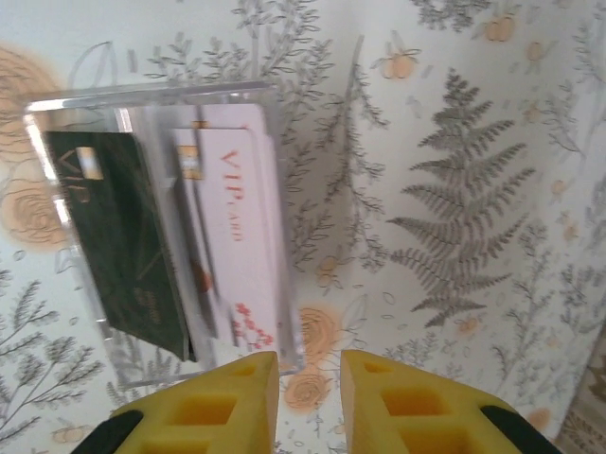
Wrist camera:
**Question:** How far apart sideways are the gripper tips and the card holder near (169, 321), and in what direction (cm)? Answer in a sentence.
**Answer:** Seen from the wrist camera, the card holder near (169, 321) is offset from the fingertips by 5.1 centimetres to the left.

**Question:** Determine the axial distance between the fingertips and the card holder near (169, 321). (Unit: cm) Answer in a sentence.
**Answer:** The approach-axis offset between the TCP and the card holder near (169, 321) is 3.9 centimetres.

